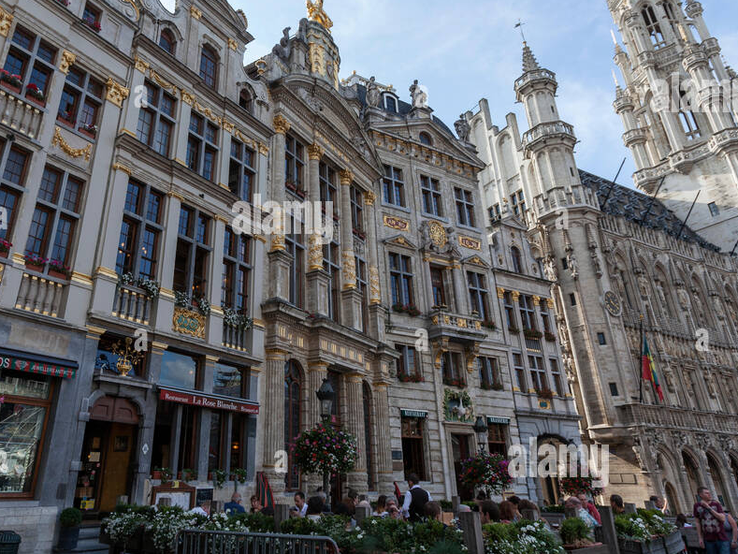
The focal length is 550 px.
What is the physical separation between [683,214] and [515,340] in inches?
1764

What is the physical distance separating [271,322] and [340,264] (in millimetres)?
6268

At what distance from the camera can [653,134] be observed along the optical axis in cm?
7248

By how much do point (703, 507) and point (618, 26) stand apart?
267 ft

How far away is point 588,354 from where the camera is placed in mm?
39767

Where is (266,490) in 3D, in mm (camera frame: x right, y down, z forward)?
(-3204, 6524, 16575)

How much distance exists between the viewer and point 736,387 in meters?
48.5

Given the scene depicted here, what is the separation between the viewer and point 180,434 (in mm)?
15279

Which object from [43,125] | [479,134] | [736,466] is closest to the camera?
[43,125]

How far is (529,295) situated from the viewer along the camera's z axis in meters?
34.5

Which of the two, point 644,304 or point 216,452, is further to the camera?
point 644,304

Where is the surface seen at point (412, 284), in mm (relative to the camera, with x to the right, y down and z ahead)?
(2021, 396, 28754)

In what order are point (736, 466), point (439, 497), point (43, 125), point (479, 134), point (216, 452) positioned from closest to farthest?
point (43, 125), point (216, 452), point (439, 497), point (736, 466), point (479, 134)

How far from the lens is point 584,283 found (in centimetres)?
4148

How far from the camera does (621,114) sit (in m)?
76.5

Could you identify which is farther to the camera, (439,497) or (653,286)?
(653,286)

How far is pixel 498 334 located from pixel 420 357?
19.9 ft

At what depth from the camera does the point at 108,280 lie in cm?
1410

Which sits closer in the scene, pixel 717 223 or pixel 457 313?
pixel 457 313

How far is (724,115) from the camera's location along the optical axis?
6754 cm

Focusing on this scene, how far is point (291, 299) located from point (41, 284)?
1017 centimetres

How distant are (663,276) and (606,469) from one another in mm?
19535

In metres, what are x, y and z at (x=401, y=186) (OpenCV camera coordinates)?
(1.66, -5.08, 31.29)
